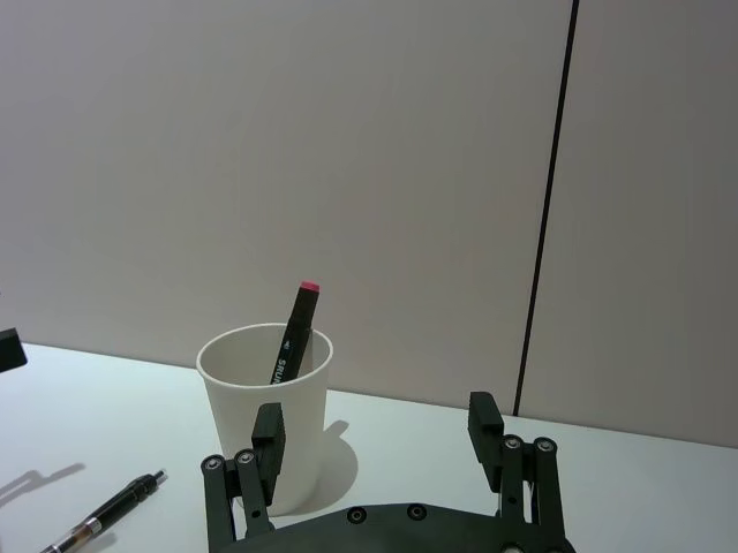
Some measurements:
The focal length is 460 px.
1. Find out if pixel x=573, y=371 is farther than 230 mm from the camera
Yep.
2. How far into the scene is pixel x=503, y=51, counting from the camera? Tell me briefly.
The depth of pixel x=503, y=51 is 32.2 cm.
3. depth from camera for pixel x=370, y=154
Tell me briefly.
Pixel x=370, y=154 is at a depth of 37.3 cm.
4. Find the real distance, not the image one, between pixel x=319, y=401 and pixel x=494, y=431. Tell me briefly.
Taking depth into account, pixel x=319, y=401 and pixel x=494, y=431 are 17.1 cm apart.
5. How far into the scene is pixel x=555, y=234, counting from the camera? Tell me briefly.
Relative to the camera, pixel x=555, y=234 sits at a depth of 36.1 cm.
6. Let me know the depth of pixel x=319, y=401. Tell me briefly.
The distance between the lens and pixel x=319, y=401 is 30.0 cm.
